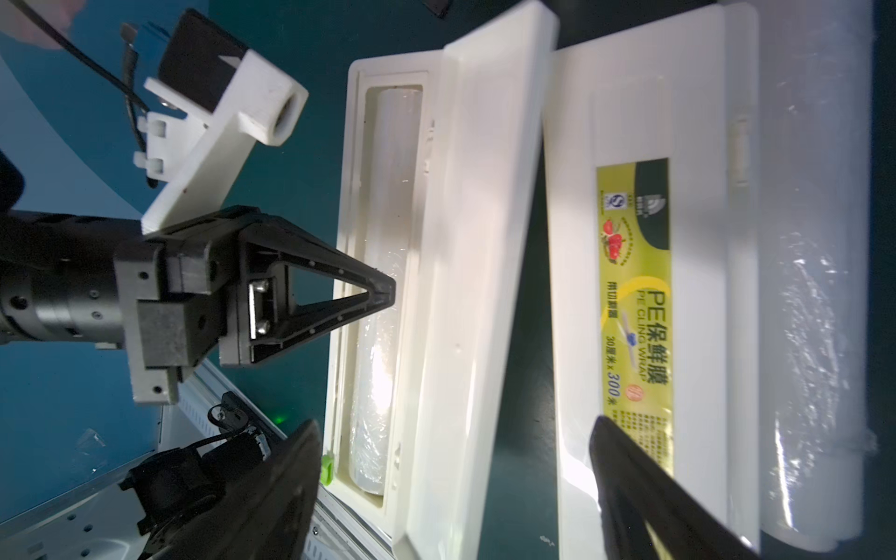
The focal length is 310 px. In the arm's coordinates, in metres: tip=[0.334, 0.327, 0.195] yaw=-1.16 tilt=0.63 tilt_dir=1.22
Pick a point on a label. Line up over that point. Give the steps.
Label: pixel (633, 185)
Spot straight below the gripper: (526, 356)
Gap right in the picture ≈ 0.050 m
Gap up in the picture ≈ 0.085 m
Picture right, in the arm's axes = (cos(yaw), sin(yaw)) = (cos(-1.16), sin(-1.16)) = (0.399, -0.917)
Picture up, in the arm's axes = (-sin(yaw), cos(yaw)) = (0.917, 0.399)
Move = gap right × picture right + gap up × picture up = 0.050 × (0.399, -0.917) + 0.085 × (0.917, 0.399) = (0.098, -0.012) m
New position = tip + move = (0.334, 0.327) + (0.098, -0.012) = (0.432, 0.315) m
Length of the move = √(0.098² + (-0.012)²) = 0.099 m
Lined up to begin with (within 0.02 m)? 0.099 ≥ 0.02, so no
